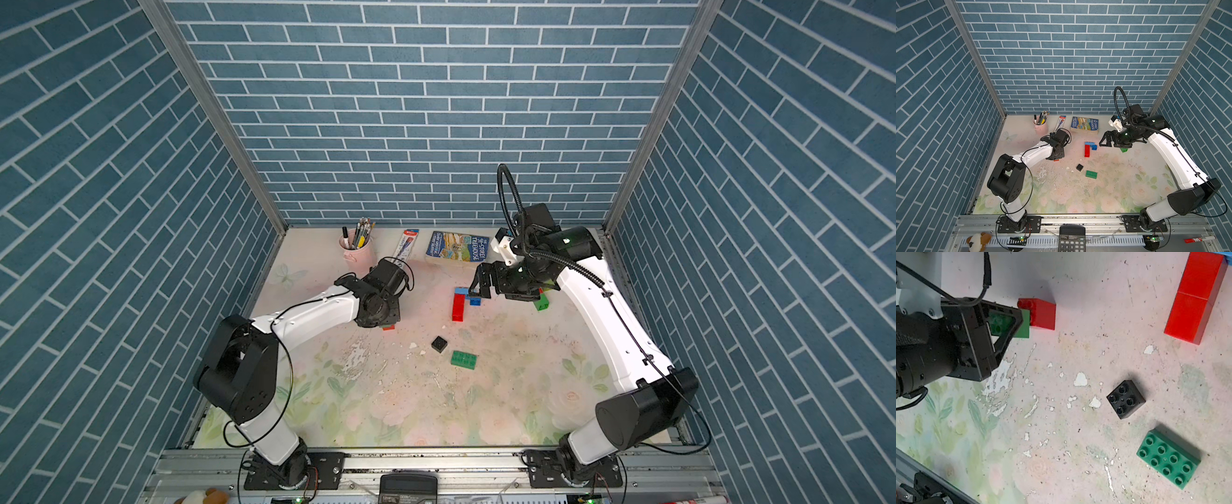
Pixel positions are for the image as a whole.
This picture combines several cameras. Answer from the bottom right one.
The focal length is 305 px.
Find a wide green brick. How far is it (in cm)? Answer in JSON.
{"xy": [1168, 458], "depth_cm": 33.6}
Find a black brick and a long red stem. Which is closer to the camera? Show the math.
Black brick: at (1125, 398), depth ~ 35.3 cm
Long red stem: at (1194, 295), depth ~ 29.6 cm
Depths: 29.6 < 35.3
Answer: long red stem
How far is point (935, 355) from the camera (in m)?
0.26
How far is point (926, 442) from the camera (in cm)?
58.7
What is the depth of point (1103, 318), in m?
0.38
